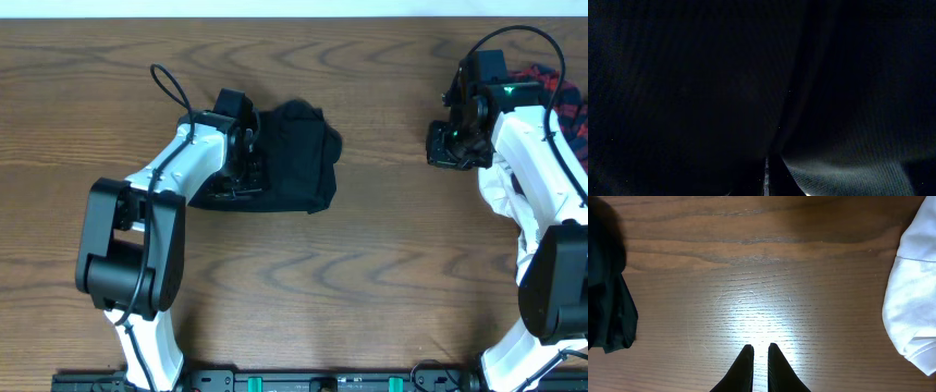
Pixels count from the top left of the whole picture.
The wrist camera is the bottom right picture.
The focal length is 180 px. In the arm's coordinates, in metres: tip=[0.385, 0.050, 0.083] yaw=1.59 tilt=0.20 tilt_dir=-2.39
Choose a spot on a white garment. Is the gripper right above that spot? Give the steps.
White garment: pixel (913, 305)
Where the gripper would land: (773, 301)
Error right in the picture ≈ 0.123 m
Error up in the picture ≈ 0.009 m, ignoring height (the point only appears below the landing spot because of the viewpoint)
Picture right, in the arm's axes = (cos(yaw), sin(yaw)) = (cos(1.59), sin(1.59)) = (-0.019, 1.000)
Picture up, in the arm's axes = (-sin(yaw), cos(yaw)) = (-1.000, -0.019)
Move = error right · picture right + error up · picture up = 0.123 · (-0.019, 1.000) + 0.009 · (-1.000, -0.019) = (-0.011, 0.123) m
Target = tip + move = (0.385, 0.050) + (-0.011, 0.123) = (0.374, 0.173) m
Length of the move = √((-0.011)² + 0.123²) = 0.123 m
Lined up (within 0.02 m)? 0.123 ≥ 0.02, so no
